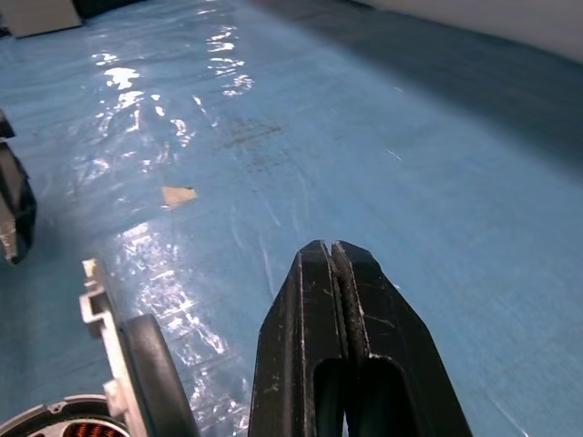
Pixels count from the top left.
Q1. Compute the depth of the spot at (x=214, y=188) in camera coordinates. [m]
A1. 0.30 m.

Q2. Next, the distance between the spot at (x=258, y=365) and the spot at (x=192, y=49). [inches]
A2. 22 in.

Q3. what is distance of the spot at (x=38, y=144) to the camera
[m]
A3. 0.37 m.

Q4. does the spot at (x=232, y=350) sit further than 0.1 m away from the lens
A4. Yes.

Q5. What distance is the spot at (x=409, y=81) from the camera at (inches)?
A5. 16 in.

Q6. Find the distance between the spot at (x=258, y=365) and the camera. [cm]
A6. 6 cm.

